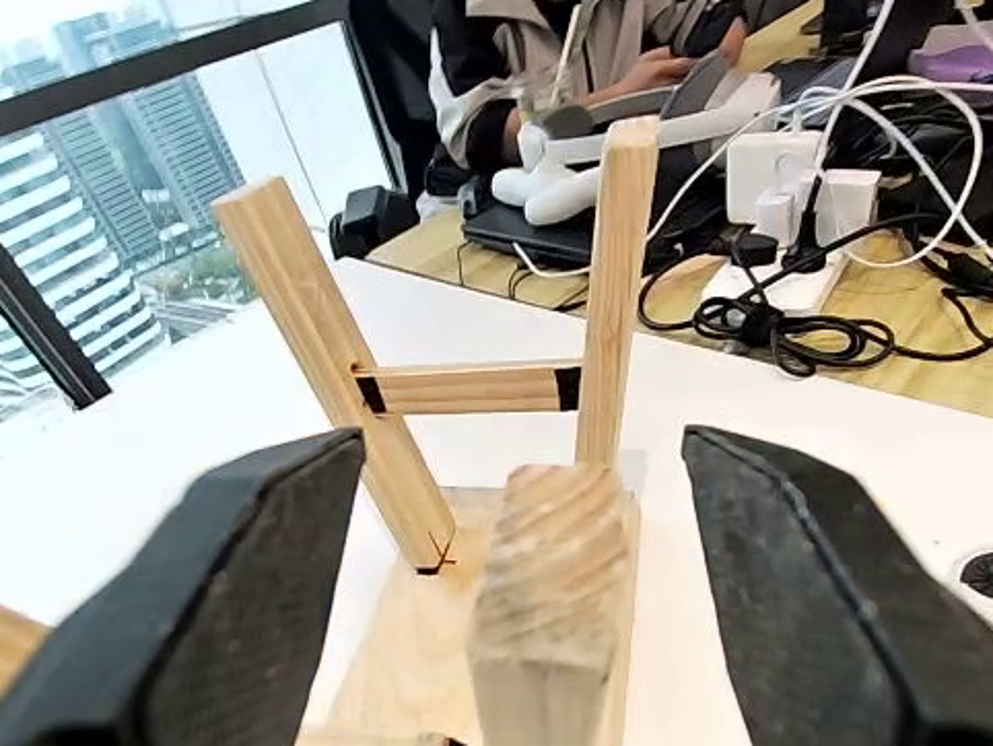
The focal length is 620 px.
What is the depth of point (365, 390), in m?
0.306
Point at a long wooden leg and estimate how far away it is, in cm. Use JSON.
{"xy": [291, 289], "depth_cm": 27.7}
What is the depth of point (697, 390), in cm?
46.9
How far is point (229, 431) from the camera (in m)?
0.555
